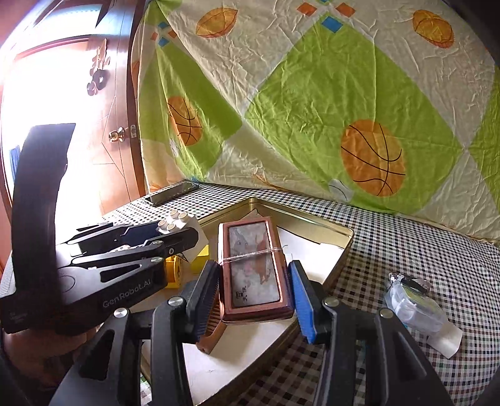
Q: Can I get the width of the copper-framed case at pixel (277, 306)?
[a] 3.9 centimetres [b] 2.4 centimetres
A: [a]
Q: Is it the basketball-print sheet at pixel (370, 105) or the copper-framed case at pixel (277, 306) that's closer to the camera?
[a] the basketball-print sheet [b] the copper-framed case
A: [b]
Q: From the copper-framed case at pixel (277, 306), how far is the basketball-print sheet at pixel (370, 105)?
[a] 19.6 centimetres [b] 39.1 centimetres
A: [b]
